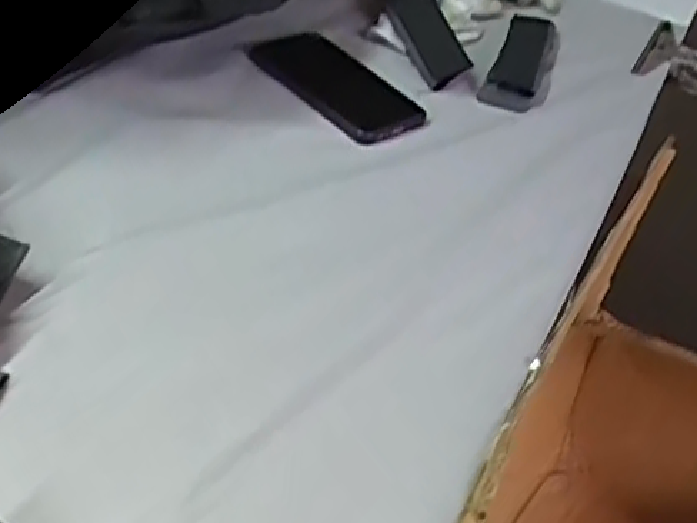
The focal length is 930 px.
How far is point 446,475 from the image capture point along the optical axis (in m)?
0.52

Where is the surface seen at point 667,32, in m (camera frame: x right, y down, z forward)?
(0.339, -0.243, 0.980)

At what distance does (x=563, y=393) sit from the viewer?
100.5 centimetres

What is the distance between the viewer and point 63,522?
472 mm

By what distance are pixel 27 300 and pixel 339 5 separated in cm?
46.5

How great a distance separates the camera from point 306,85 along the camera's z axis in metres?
0.80

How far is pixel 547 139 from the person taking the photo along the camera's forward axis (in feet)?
2.59

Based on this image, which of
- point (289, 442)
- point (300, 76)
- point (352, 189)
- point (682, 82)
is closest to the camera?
point (289, 442)

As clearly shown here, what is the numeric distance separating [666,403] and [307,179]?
0.44 meters

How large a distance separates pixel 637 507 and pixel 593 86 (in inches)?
18.37

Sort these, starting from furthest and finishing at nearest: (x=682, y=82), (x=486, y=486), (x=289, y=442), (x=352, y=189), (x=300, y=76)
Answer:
(x=682, y=82) > (x=300, y=76) > (x=352, y=189) > (x=289, y=442) > (x=486, y=486)

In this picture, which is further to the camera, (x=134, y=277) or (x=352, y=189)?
(x=352, y=189)

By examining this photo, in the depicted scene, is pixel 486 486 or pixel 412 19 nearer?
pixel 486 486

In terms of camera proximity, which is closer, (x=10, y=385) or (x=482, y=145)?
(x=10, y=385)

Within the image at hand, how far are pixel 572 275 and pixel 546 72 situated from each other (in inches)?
10.98

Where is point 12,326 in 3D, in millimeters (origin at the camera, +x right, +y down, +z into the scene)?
(-203, 39, 574)

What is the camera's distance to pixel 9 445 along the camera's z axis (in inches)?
19.97

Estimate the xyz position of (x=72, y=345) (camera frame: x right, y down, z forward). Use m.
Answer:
(-0.167, 0.051, 0.573)

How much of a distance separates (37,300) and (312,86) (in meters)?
0.32

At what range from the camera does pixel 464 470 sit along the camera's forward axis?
0.51 meters

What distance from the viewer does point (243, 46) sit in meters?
0.85

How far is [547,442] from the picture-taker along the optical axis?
1046 mm

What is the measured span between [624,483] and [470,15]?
1.721 feet
